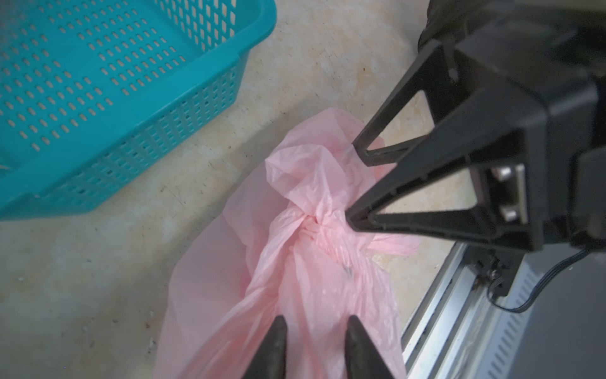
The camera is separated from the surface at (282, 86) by 27.3 cm.
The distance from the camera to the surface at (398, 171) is 8.8 cm.
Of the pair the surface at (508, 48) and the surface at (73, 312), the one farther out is the surface at (73, 312).
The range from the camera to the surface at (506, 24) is 7.8 cm.
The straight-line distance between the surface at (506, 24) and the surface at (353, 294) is 12.3 cm.
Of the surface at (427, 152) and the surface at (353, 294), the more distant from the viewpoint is the surface at (353, 294).
